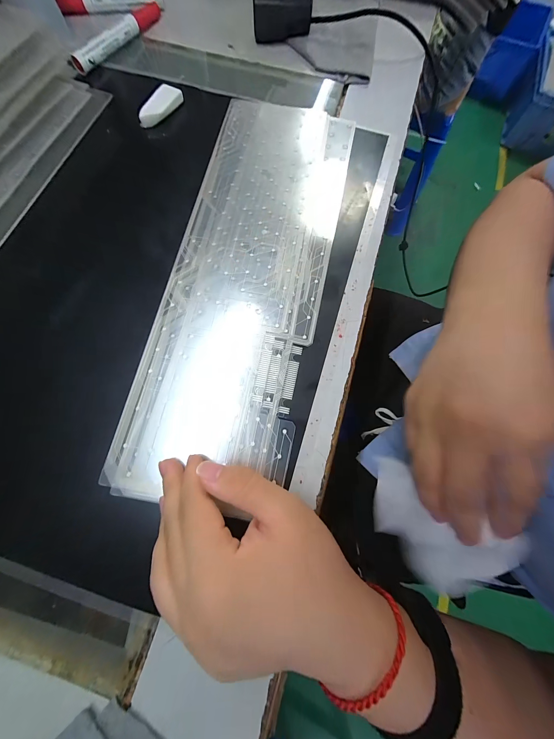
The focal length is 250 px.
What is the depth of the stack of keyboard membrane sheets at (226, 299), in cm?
23.2
